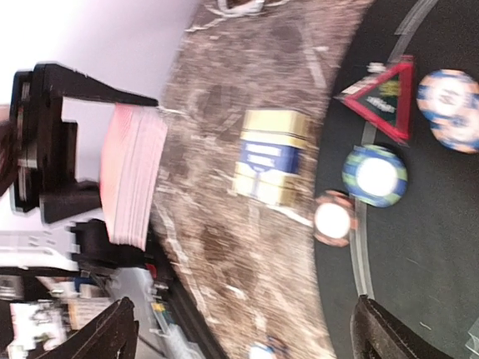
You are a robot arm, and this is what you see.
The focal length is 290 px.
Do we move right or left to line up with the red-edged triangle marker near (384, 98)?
right
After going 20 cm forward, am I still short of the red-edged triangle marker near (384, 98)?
No.
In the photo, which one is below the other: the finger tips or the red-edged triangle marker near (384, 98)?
The finger tips.
